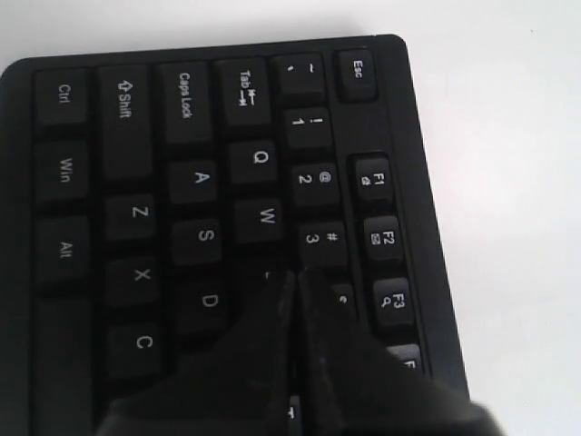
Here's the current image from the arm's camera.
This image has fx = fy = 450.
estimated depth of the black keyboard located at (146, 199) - 13.5 cm
